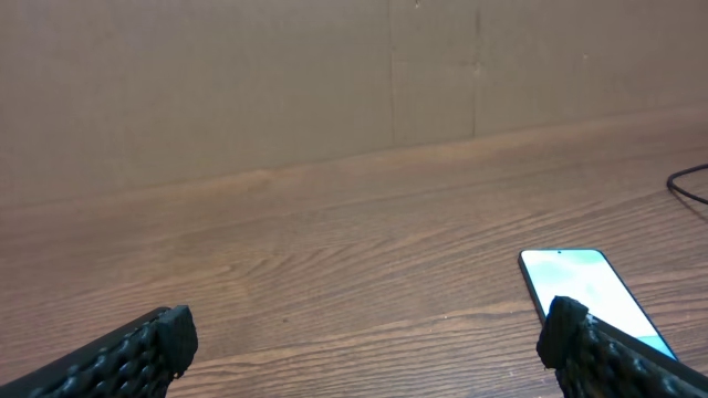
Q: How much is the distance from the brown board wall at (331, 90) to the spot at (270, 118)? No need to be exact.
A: 11cm
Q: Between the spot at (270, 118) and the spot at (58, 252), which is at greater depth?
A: The spot at (270, 118)
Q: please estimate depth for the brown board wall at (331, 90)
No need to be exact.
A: 57cm
